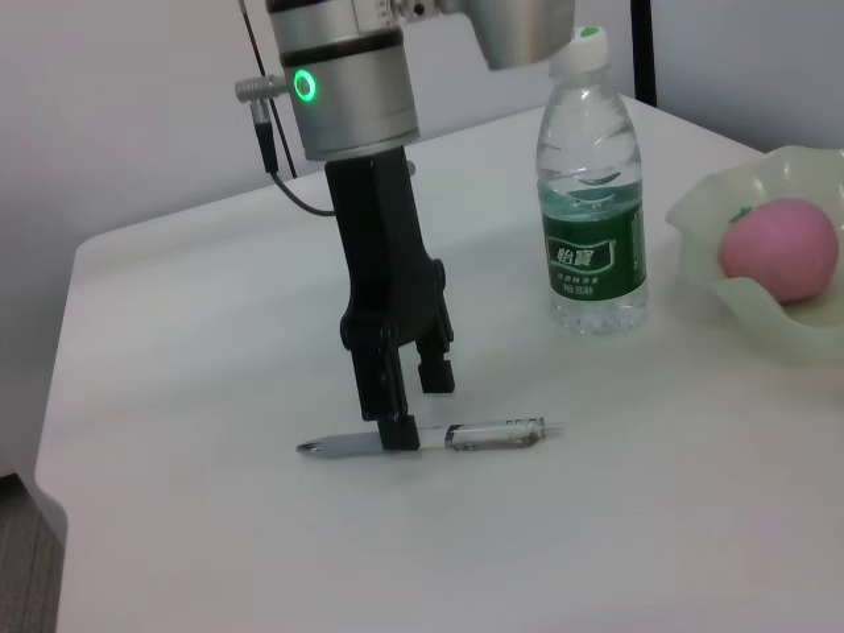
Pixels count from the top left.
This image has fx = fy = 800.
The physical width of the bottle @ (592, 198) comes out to 5.8 centimetres.
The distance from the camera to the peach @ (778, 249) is 45.6 centimetres.
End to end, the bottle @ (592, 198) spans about 17.8 centimetres.
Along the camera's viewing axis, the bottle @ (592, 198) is 44.3 centimetres out.
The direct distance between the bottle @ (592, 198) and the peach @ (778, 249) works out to 11.2 centimetres.
